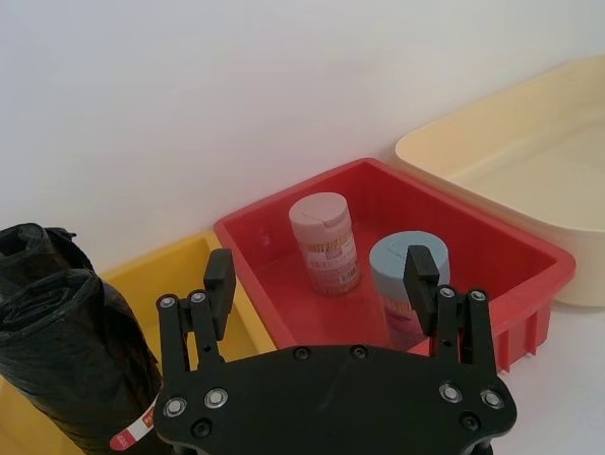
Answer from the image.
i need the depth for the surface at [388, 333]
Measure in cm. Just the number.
28.9
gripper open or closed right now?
Open
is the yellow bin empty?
No, it has black rolls in it
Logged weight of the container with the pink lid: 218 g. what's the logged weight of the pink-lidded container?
The pink-lidded container is logged at 218 g.
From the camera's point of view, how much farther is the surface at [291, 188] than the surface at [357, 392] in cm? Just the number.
31.1
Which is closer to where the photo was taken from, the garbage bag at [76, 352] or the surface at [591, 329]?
garbage bag at [76, 352]
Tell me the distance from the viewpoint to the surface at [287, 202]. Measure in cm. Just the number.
41.1
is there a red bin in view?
Yes, there is
